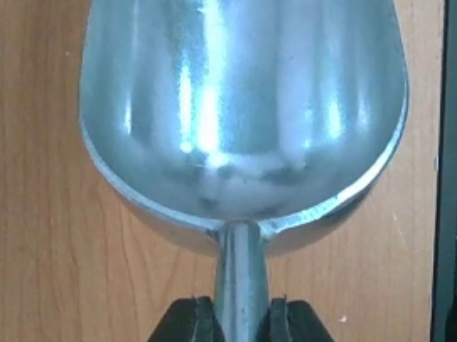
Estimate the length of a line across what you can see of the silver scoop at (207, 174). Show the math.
Real span ≈ 4.7 cm
Edge pixels: (103, 174), (378, 174)
Span in pixels = 378 - 103 = 275 px
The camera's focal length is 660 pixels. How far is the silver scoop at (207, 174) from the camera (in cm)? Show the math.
Distance = focal length × real span / span in pixels = 660 × 4.7 / 275 = 11.3 cm
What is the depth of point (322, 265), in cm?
29.9
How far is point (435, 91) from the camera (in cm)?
30.2
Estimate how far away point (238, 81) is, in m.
0.12
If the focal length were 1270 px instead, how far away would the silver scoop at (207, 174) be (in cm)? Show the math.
Distance = focal length × real span / span in pixels = 1270 × 4.7 / 275 = 21.7 cm
